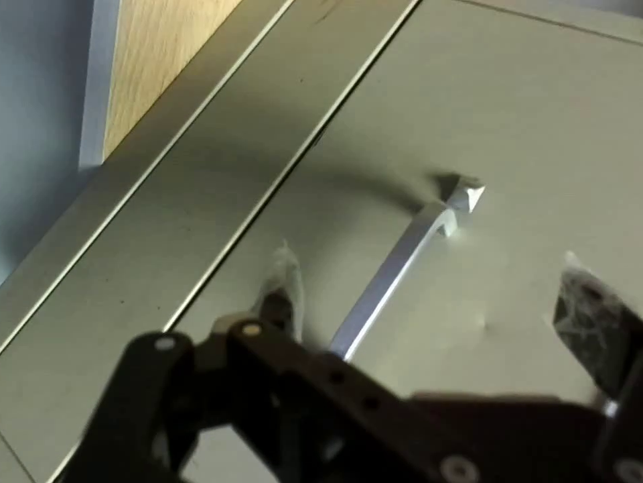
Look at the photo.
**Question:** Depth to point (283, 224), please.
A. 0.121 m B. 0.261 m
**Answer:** B

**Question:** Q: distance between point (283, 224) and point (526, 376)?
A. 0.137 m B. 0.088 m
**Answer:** A

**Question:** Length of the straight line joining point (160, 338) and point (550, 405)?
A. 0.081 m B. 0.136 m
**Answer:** A

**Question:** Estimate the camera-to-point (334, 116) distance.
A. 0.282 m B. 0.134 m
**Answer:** A

